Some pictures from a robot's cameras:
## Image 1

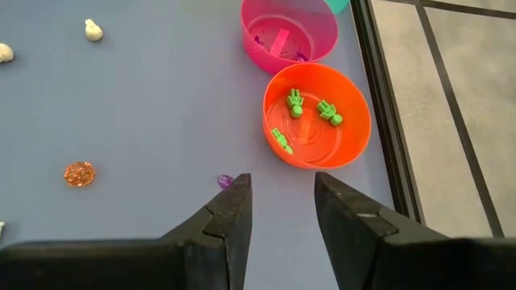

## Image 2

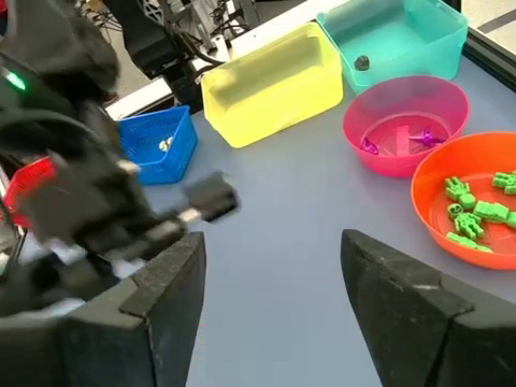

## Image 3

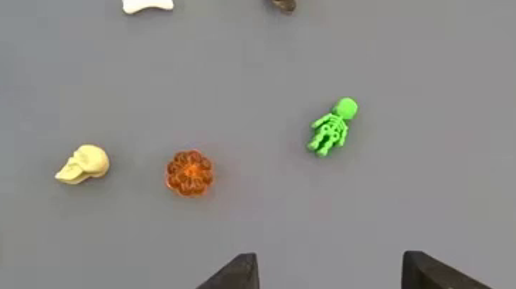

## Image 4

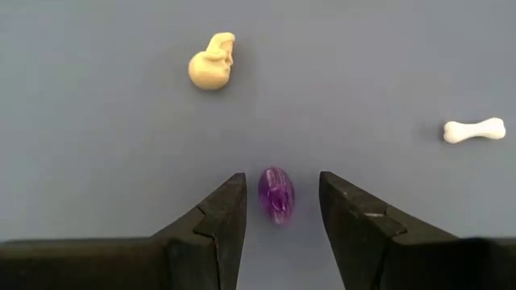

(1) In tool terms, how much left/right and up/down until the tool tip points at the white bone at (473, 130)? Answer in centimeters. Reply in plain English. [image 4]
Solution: Shift 8.3 cm to the right and 2.2 cm up.
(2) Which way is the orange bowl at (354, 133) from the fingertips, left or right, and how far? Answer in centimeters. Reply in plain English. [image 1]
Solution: About 9.8 cm to the right, I think.
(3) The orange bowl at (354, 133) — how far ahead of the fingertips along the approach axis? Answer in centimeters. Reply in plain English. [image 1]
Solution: Approximately 18.1 cm.
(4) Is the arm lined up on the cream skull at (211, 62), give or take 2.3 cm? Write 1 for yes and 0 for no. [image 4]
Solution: 0
